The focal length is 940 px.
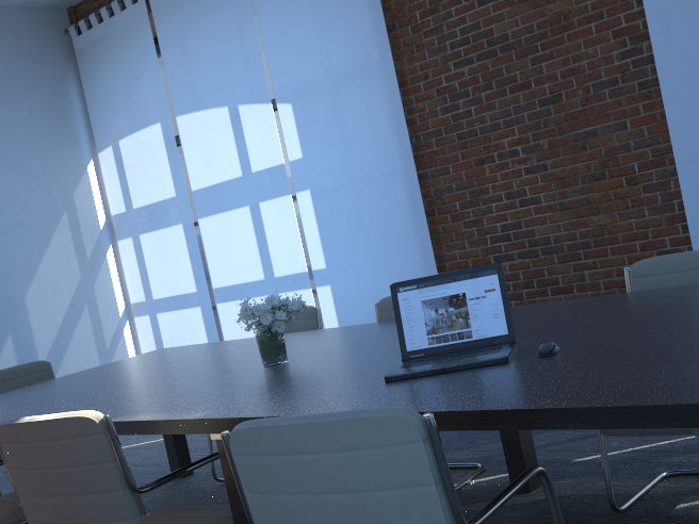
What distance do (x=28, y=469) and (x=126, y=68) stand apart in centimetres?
608

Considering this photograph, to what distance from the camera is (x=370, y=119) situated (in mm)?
6758

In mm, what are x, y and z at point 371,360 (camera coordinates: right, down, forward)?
(81, 366, 3501)

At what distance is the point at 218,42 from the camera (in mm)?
7688

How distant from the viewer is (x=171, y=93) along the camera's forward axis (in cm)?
820

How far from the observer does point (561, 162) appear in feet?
19.3

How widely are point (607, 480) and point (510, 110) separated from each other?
10.0 ft

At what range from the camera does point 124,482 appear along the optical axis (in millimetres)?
2923

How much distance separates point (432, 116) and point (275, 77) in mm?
1481

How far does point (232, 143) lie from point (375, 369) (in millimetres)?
4826

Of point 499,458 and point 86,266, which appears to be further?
point 86,266

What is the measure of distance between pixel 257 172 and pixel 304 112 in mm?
733

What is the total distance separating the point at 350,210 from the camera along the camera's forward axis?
23.1 ft

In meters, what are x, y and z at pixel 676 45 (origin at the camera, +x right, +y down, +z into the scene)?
(1.80, -1.20, 5.21)

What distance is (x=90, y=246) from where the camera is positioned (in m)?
9.02

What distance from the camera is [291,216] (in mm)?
7457

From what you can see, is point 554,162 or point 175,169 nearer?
point 554,162

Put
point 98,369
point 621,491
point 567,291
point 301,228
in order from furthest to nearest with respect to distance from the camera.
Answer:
1. point 301,228
2. point 567,291
3. point 98,369
4. point 621,491

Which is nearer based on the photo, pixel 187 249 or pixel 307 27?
pixel 307 27

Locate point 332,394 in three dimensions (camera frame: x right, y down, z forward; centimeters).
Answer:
(-5, 41, 292)

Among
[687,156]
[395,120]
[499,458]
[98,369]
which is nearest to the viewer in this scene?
[499,458]

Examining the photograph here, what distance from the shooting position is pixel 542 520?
379 cm

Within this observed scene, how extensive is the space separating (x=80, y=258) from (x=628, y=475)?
20.3 feet
